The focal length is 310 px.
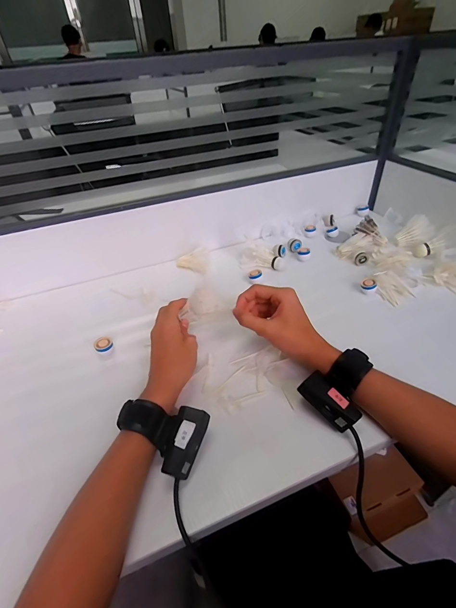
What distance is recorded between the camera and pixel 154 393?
14.31 inches

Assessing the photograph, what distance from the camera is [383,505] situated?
87.7 cm

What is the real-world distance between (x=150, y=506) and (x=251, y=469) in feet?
0.37

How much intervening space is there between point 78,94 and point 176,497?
2.585 feet

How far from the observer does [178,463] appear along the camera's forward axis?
0.32 meters

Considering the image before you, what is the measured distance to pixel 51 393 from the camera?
449 mm

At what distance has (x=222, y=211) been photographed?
0.70 m

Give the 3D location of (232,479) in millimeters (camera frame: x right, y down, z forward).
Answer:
(5, 195, 341)

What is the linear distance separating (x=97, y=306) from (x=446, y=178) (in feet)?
2.36

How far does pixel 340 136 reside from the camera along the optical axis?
90.6cm

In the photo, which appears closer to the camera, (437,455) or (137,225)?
(437,455)

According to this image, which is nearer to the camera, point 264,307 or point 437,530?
point 264,307

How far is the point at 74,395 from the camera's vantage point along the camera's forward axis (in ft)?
1.52

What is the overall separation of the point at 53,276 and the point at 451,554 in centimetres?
126.3

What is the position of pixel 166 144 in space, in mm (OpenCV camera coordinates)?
(-150, -387, 744)

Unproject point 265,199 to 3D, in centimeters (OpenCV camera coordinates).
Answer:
(9.1, -25.0, 73.5)

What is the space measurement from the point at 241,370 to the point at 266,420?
8.6 cm

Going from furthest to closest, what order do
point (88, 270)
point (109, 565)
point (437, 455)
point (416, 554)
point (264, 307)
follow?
point (416, 554), point (88, 270), point (264, 307), point (437, 455), point (109, 565)

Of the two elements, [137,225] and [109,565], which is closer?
[109,565]

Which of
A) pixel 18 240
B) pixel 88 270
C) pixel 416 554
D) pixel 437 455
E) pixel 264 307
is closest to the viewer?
pixel 437 455

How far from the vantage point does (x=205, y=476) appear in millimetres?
337

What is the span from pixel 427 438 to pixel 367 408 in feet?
0.21

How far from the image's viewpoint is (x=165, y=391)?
0.36 meters
